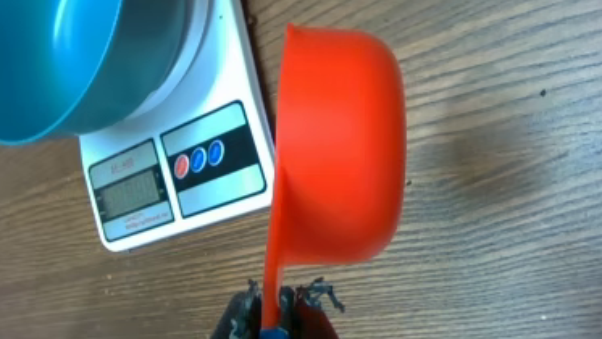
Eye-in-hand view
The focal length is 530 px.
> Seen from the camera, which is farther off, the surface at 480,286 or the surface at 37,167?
the surface at 37,167
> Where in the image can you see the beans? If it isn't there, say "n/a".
n/a
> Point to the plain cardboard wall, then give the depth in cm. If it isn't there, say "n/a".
n/a
